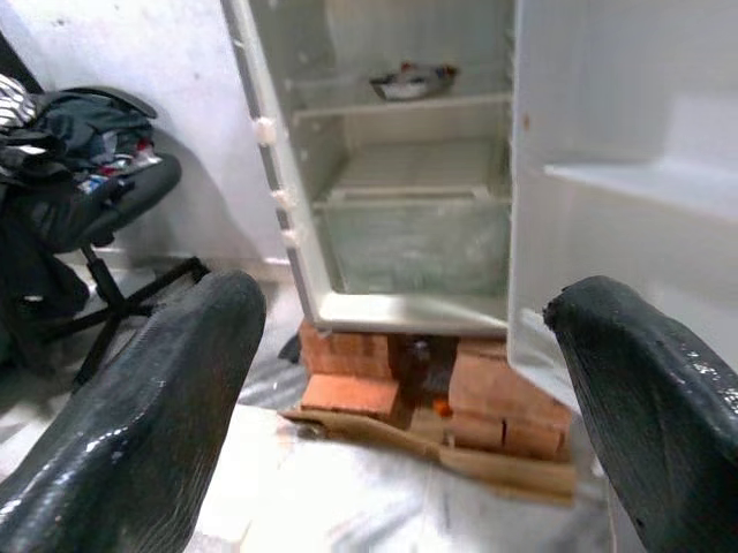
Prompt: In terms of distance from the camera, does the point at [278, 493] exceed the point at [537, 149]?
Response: Yes.

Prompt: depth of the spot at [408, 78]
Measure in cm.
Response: 78.2

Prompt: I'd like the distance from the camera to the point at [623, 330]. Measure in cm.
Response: 7.6

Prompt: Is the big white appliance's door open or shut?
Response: The door is open.

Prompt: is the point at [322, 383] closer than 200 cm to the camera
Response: Yes.

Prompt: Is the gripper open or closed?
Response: The gripper is open, with its two dark fingers wide apart.

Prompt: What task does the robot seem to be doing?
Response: It seems to be putting something into the fridge or taking something out of it.

